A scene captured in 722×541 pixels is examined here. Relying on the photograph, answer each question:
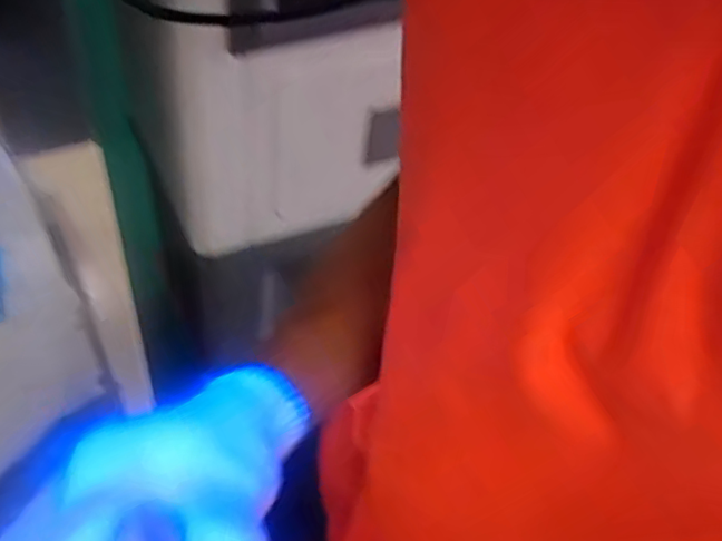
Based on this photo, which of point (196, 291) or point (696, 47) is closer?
point (696, 47)

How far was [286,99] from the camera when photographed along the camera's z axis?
2.509 feet

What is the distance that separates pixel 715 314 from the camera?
203 millimetres

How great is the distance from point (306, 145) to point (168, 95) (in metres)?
0.193

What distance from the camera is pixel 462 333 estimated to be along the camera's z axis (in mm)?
271

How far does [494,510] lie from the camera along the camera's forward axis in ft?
1.002

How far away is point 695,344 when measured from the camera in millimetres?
210

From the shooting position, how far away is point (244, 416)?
317 mm

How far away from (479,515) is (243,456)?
111mm

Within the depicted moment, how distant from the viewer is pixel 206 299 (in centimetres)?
92.2

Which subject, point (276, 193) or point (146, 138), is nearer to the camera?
point (146, 138)

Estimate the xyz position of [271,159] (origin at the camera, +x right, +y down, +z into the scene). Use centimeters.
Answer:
(-10.9, -12.9, 81.8)

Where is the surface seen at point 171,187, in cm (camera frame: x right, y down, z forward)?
(-22.0, -9.5, 77.9)

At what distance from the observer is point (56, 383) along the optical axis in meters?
0.440

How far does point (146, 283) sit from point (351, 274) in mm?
480

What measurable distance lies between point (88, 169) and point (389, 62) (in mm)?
357

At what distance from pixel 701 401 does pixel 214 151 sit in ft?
2.089

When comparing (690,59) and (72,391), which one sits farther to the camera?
(72,391)

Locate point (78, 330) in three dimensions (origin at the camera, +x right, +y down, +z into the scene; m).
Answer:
(-0.206, 0.042, 0.474)

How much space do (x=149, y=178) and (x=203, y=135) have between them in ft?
0.251

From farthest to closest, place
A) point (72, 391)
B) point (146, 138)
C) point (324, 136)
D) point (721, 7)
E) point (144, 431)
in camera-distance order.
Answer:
point (324, 136)
point (146, 138)
point (72, 391)
point (144, 431)
point (721, 7)

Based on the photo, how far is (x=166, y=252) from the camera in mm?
840

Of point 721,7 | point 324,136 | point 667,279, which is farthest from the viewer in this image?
point 324,136
